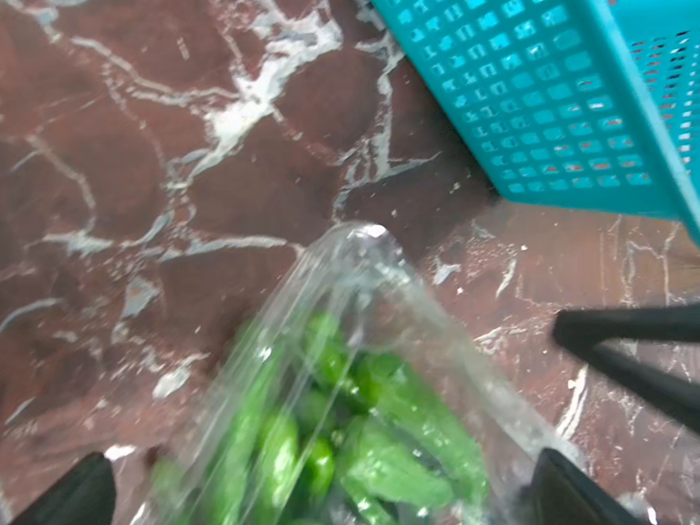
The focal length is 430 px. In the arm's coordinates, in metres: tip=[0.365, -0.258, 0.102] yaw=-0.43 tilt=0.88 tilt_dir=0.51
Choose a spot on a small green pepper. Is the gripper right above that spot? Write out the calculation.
Small green pepper: at (278, 459)
Going straight down, the gripper lands at: (195, 409)
Error right in the picture: about 0.018 m
Error up in the picture: about -0.013 m
Picture right, in the arm's axes = (cos(yaw), sin(yaw)) = (cos(-0.43), sin(-0.43)) = (0.909, -0.417)
Picture up, in the arm's axes = (-sin(yaw), cos(yaw)) = (0.417, 0.909)
Move = error right * picture right + error up * picture up = 0.018 * (0.909, -0.417) + (-0.013) * (0.417, 0.909) = (0.011, -0.019) m
New position = tip + move = (0.365, -0.258) + (0.011, -0.019) = (0.376, -0.277) m
Distance to move = sqrt(0.011^2 + (-0.019)^2) = 0.022 m
Lined up (within 0.02 m)? 0.022 >= 0.02, so no
